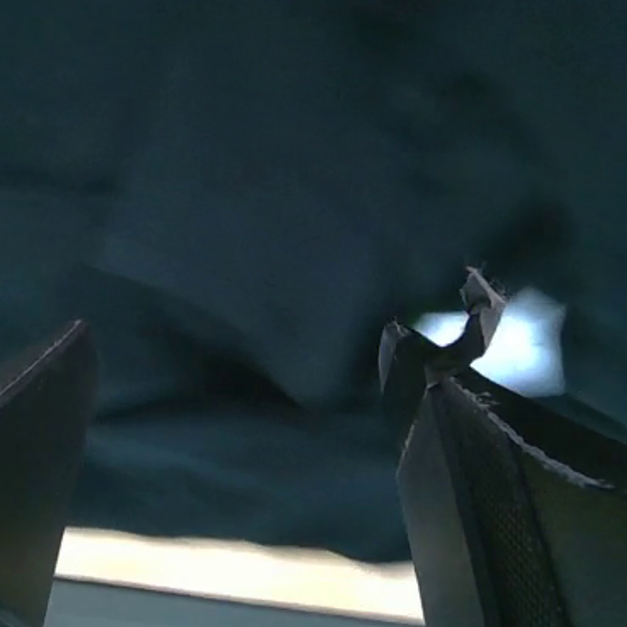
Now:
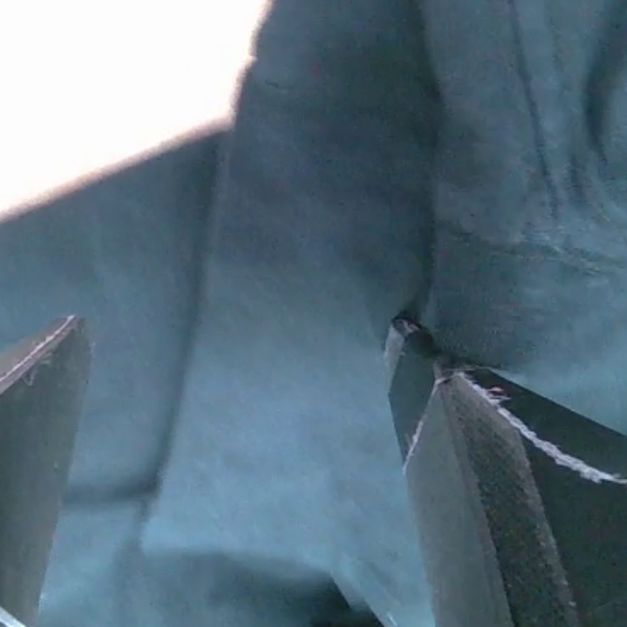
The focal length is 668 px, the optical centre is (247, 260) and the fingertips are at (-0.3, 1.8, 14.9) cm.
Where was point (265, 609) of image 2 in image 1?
[185, 350]
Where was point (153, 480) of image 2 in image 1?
[106, 183]
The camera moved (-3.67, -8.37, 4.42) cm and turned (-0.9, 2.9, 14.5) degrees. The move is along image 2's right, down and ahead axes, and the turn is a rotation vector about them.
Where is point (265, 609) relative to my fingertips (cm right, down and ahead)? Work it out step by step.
In image 1: (185, 350)
Lens distortion: small
With the camera's turn undone = (185, 350) rotated by (0.9, -2.9, -14.5) degrees = (175, 357)
Shift in y = 357 - 609 = -252 px
Pixels from centre = 357 - 260 = 97 px
Depth = (focal length * move down - pixels from centre * move ahead) / shift = (668 * (-8.37) - 97 * 4.42) / (-252) = (-5591.16 - 428.74) / (-252) = -6019.9 / (-252) = 23.9 cm
Right of the camera = (x - centre x) * depth / focal length = (265 - 247) * 23.9 / 668 = 0.6 cm
Down from the camera = (y - centre y) * depth / focal length = (609 - 260) * 23.9 / 668 = 12.5 cm
From the fingertips = (right, down, depth) - fingertips = (0.6, 12.5, 23.9) - (-0.3, 1.8, 14.9) = (0.9, 10.7, 9.0) cm
Would closing now pinch that exact spot? no
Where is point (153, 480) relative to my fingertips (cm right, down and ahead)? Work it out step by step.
In image 1: (106, 183)
Lens distortion: small
With the camera's turn undone = (106, 183) rotated by (0.9, -2.9, -14.5) degrees = (54, 214)
Shift in y = 214 - 480 = -266 px
Pixels from centre = 214 - 260 = -46 px
Depth = (focal length * move down - pixels from centre * move ahead) / shift = (668 * (-8.37) - (-46) * 4.42) / (-266) = (-5591.16 - (-203.32)) / (-266) = -5387.84 / (-266) = 20.3 cm
Right of the camera = (x - centre x) * depth / focal length = (153 - 247) * 20.3 / 668 = -2.9 cm
Down from the camera = (y - centre y) * depth / focal length = (480 - 260) * 20.3 / 668 = 6.7 cm
From the fingertips = (right, down, depth) - fingertips = (-2.9, 6.7, 20.3) - (-0.3, 1.8, 14.9) = (-2.6, 4.9, 5.4) cm
Would closing now pinch that exact spot? no
